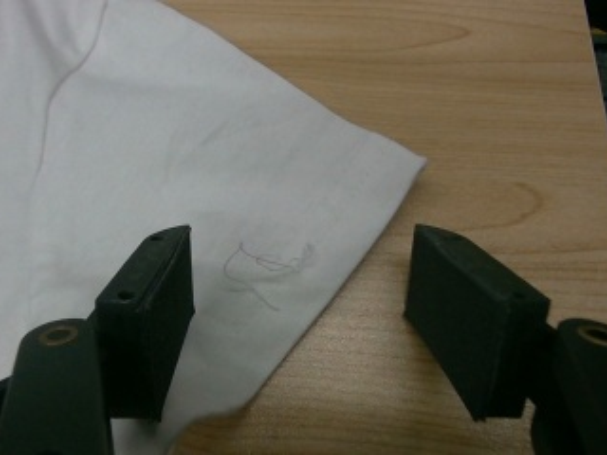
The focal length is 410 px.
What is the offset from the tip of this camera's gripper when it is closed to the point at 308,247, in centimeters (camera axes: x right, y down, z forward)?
(0.3, -0.3, 0.4)

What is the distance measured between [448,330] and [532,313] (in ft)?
0.057

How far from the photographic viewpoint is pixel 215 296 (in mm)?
111

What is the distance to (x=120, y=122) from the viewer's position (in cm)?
13.5

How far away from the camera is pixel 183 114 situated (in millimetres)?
136

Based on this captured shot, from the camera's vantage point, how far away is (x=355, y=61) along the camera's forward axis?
143 mm

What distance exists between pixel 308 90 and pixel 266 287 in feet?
0.226

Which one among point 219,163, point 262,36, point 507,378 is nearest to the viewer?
point 507,378

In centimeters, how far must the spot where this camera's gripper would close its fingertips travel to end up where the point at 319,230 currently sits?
1.1

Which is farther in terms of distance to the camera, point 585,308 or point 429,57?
point 429,57

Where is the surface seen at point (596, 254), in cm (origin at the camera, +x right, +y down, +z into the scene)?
(7.7, 0.7, 11.6)

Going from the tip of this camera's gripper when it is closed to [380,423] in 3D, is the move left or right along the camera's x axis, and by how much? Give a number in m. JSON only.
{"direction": "right", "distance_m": 0.020}

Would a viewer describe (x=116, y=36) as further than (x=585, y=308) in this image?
Yes

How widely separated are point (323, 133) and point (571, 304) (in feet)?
0.268

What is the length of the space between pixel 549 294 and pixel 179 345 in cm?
9.3

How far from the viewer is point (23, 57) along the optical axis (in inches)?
5.84

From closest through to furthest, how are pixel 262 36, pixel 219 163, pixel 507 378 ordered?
pixel 507 378 → pixel 219 163 → pixel 262 36

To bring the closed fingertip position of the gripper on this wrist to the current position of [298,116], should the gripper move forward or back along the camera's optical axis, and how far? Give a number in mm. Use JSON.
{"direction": "forward", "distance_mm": 22}

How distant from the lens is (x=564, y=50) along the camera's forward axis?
14.3 centimetres

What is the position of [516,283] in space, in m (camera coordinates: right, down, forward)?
(0.034, 0.009, 0.070)

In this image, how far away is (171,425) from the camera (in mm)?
89

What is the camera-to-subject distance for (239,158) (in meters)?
0.129

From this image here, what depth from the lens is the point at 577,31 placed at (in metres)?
0.146

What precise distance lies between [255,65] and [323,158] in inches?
1.78

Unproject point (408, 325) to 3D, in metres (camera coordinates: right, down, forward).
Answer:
(0.027, 0.025, 0.108)

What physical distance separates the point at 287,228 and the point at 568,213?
78 mm

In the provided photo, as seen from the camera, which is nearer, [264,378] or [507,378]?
[507,378]
